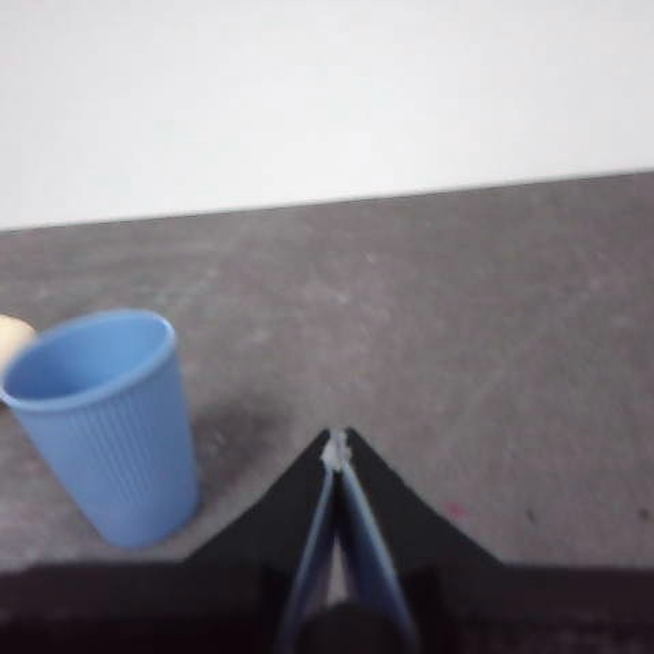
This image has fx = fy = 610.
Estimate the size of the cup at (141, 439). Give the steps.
True size ≈ 12.1 cm
Edge pixels: (60, 325), (193, 512)
Apparent size = √((193 - 60)² + (512 - 325)²) = 229 px
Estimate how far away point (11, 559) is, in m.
0.328
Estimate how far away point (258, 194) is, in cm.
77.3
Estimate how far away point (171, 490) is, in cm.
31.6
